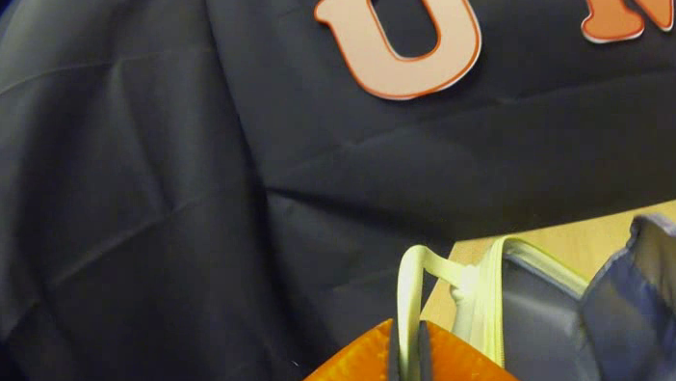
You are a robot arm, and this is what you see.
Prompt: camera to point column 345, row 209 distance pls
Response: 71.6 centimetres

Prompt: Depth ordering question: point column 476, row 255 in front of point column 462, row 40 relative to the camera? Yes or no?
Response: no

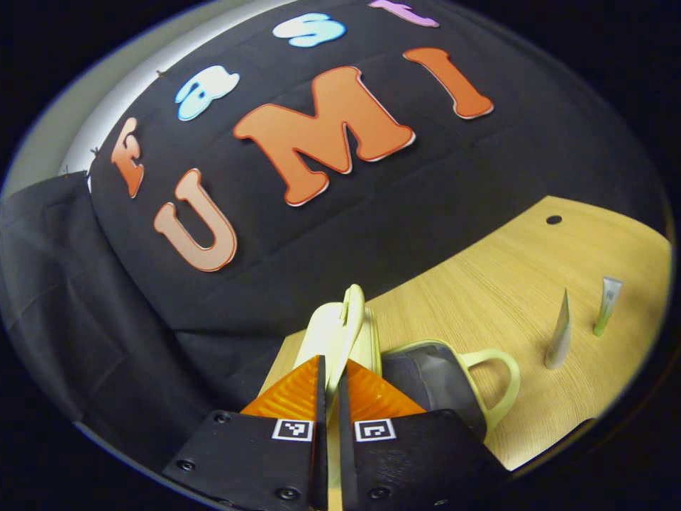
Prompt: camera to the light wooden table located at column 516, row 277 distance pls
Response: 43.0 centimetres

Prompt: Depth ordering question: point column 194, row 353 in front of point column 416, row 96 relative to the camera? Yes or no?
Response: no

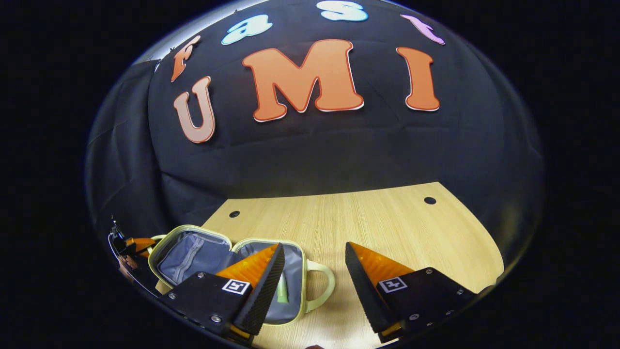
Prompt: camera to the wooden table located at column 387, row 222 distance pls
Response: 46.0 centimetres

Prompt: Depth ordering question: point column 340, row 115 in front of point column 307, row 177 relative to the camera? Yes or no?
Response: yes

